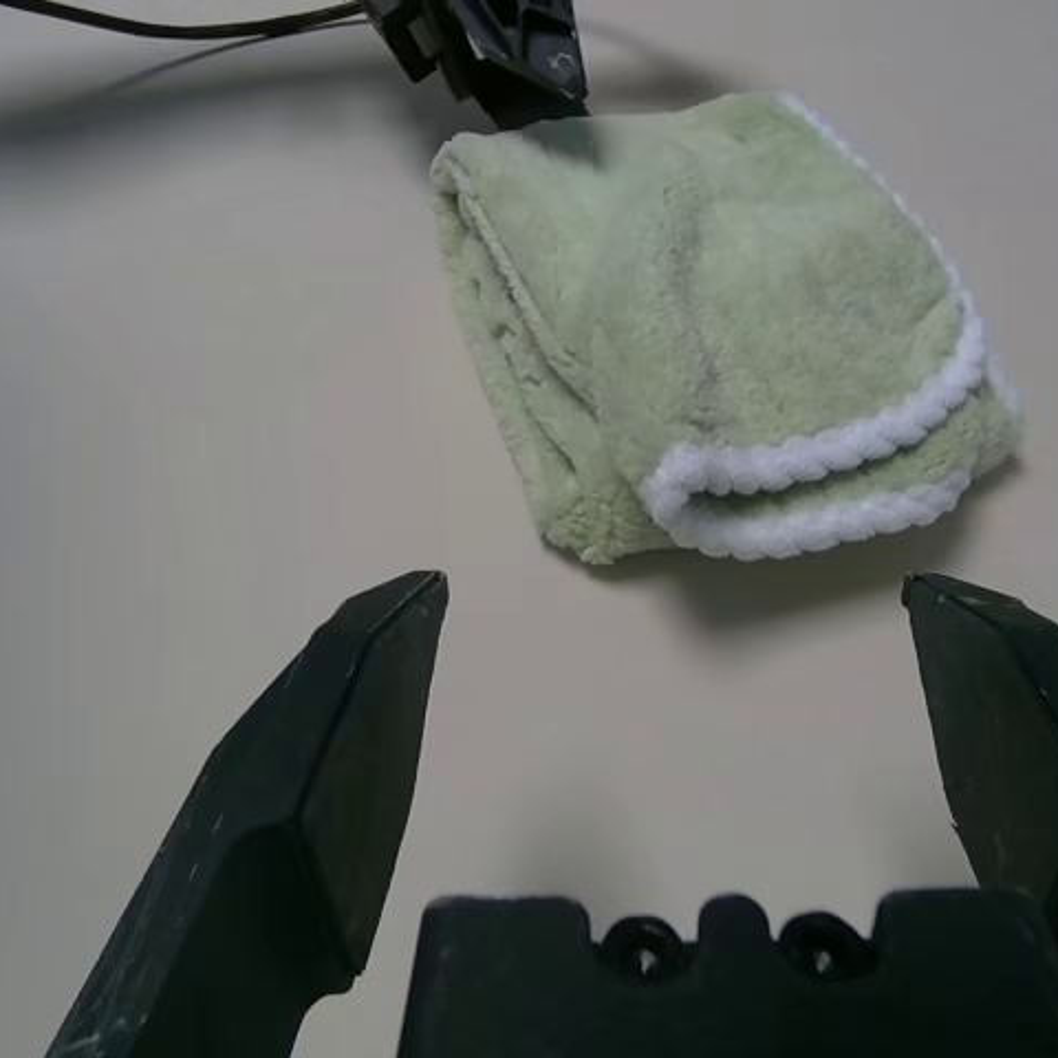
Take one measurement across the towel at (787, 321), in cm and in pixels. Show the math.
Physical span: about 13.8 cm
Edges: (474, 367), (967, 296)
Apparent span = sqrt((967 - 474)^2 + (367 - 296)^2) = 498 px
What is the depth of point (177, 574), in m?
0.216
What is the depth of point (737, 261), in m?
0.218
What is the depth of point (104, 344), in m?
0.261
